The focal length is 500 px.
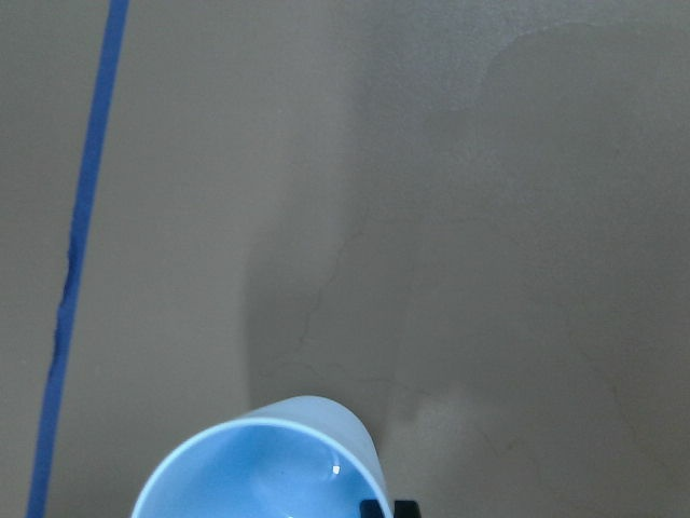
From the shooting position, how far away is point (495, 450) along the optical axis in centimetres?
21.1

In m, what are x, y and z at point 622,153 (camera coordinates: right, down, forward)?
(0.113, -0.042, 0.203)

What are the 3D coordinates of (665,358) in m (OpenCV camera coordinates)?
(0.130, 0.041, 0.200)

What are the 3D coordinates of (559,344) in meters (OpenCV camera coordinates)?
(0.089, 0.036, 0.207)

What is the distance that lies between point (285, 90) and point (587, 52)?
129 millimetres

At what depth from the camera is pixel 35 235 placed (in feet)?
0.812

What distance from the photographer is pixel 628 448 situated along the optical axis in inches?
7.99

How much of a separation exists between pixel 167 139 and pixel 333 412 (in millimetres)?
147

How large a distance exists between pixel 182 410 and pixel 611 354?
0.629 ft

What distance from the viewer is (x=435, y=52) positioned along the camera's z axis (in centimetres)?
21.5

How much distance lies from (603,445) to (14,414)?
0.909 ft

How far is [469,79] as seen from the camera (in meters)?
0.212

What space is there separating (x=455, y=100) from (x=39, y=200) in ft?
0.676

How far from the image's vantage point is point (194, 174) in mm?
233

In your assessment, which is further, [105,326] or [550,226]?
[105,326]

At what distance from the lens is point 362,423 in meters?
0.220

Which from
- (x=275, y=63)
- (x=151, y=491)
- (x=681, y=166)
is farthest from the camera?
(x=275, y=63)

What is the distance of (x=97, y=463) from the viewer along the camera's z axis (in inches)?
9.55

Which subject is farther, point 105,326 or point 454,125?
point 105,326

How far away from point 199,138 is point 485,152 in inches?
5.11

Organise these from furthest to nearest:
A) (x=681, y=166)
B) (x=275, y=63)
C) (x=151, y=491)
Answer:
1. (x=275, y=63)
2. (x=681, y=166)
3. (x=151, y=491)

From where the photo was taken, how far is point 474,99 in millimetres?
212
